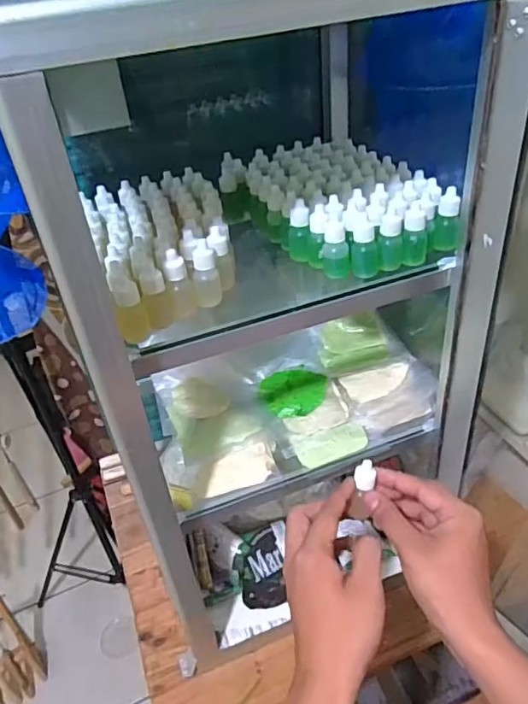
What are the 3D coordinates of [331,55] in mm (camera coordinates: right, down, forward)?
(72, -319, 594)

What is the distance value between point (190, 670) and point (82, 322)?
19.90 inches

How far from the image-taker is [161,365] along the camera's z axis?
0.44 m

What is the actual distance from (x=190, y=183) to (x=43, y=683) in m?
1.44

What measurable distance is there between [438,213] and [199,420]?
325mm

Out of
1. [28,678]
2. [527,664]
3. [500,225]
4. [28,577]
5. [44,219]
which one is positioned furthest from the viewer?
[28,577]

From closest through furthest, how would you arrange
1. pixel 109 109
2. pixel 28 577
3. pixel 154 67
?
pixel 109 109
pixel 154 67
pixel 28 577

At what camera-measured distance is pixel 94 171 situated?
634mm

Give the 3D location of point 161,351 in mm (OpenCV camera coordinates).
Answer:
(-80, 0, 432)

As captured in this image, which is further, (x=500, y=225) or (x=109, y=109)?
(x=109, y=109)

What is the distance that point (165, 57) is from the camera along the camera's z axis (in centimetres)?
89.2

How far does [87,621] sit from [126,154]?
4.521ft

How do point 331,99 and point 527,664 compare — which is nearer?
point 527,664

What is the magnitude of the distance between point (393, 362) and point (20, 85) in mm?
488

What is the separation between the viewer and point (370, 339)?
26.85 inches

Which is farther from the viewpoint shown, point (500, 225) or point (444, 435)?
point (444, 435)

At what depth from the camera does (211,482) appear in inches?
22.68

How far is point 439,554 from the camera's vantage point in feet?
1.34

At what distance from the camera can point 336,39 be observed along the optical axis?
58.3 cm

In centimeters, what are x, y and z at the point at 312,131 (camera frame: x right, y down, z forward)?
(5.8, -26.6, 66.2)

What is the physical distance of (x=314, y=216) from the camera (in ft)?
1.59

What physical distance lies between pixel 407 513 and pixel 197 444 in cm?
22.7

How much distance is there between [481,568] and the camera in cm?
40.6
